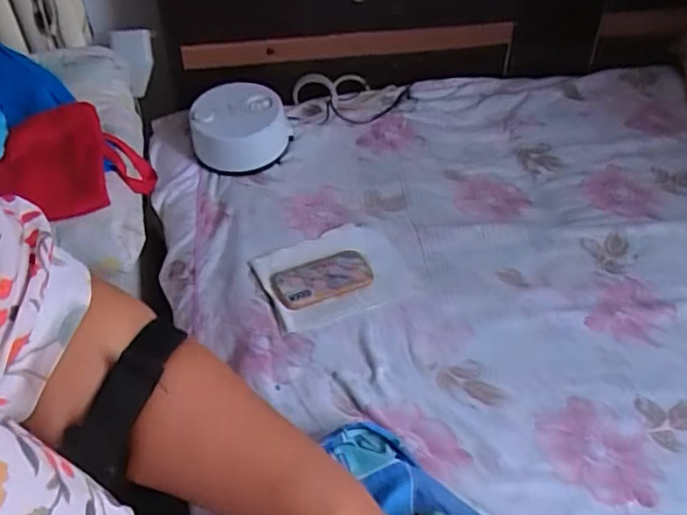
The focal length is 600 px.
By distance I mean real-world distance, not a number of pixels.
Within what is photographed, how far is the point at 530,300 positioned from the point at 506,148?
47.8 cm

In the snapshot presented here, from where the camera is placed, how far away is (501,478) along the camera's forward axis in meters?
0.81

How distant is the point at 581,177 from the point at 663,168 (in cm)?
19.3

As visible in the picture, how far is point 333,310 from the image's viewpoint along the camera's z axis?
1010mm

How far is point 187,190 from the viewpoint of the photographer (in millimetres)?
1214

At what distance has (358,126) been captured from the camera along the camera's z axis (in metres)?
1.35

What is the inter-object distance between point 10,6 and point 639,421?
1.30 metres

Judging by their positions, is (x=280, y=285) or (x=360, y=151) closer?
(x=280, y=285)

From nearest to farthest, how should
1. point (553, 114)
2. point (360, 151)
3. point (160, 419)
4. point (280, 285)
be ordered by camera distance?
1. point (160, 419)
2. point (280, 285)
3. point (360, 151)
4. point (553, 114)

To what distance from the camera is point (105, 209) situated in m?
0.92

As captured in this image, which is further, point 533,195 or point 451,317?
point 533,195

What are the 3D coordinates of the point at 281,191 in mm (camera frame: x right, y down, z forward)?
(-125, -132, 1213)

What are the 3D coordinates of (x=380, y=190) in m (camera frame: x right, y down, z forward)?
(0.075, -0.137, 1.239)

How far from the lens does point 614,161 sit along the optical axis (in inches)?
53.61

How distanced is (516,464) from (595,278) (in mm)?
432

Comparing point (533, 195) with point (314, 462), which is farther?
point (533, 195)

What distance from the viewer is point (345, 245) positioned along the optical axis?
1103 millimetres

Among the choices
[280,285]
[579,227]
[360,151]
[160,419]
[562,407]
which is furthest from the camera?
[360,151]

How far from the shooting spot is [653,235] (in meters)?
1.19

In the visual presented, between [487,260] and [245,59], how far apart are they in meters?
0.68

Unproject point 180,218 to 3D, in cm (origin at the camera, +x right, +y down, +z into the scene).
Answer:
(-32.5, -7.8, 119.0)

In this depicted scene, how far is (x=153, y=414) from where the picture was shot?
0.937 feet
